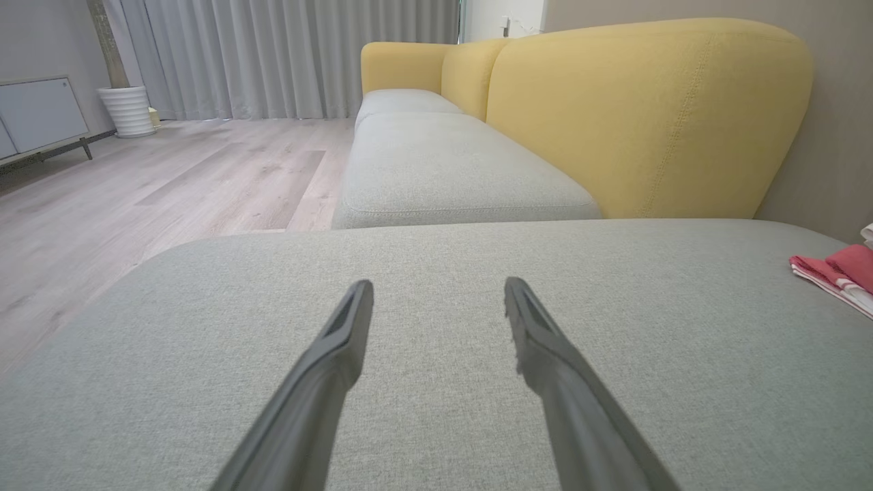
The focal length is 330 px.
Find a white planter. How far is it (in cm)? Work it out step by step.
Position in the image: (127, 110)
Endpoints: (111, 117), (149, 101)
Apparent size = √((149 - 111)² + (117 - 101)²) = 41 px
Actual size ≈ 30.2 cm
Distance from the camera = focal length · actual size / apparent size = 330 · 30.2 / 41 = 243.1 cm
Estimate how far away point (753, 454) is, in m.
0.20
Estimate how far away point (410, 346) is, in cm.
27.1
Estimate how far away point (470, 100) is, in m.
1.77
